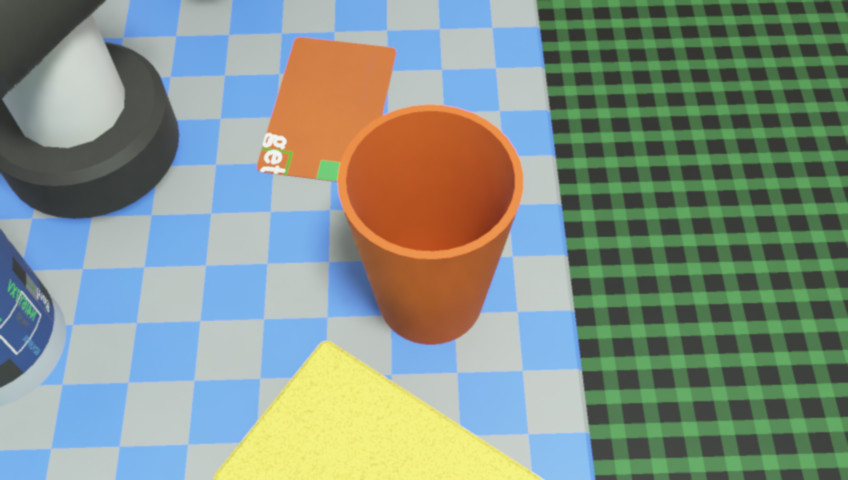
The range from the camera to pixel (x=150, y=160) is 42.7 cm.
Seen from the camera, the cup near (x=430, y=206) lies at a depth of 39.5 cm.
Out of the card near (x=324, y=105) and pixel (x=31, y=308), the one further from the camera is the card near (x=324, y=105).
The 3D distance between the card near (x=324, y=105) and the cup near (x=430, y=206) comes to 10.4 cm.
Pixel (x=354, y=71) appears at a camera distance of 47.9 cm.
